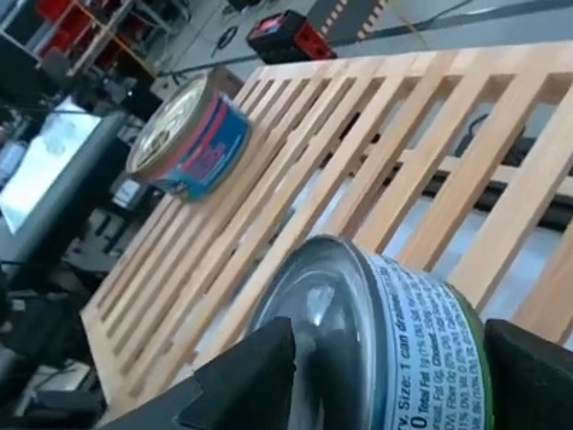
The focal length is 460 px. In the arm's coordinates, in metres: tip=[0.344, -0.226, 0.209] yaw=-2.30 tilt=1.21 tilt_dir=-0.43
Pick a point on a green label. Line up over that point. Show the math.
Green label: pixel (420, 383)
Going straight down, the gripper lands at: (392, 335)
Offset right in the picture ≈ 0.011 m
Offset up in the picture ≈ -0.021 m
Picture right, in the arm's axes = (cos(yaw), sin(yaw)) = (cos(-2.30), sin(-2.30)) = (-0.666, -0.746)
Picture up, in the arm's axes = (-sin(yaw), cos(yaw)) = (0.746, -0.666)
Move = offset right · picture right + offset up · picture up = 0.011 · (-0.666, -0.746) + (-0.021) · (0.746, -0.666) = (-0.023, 0.006) m
New position = tip + move = (0.344, -0.226) + (-0.023, 0.006) = (0.321, -0.220) m
Distance to move = √((-0.023)² + 0.006²) = 0.024 m
Lined up before the move (within 0.02 m)? 0.024 ≥ 0.02, so no
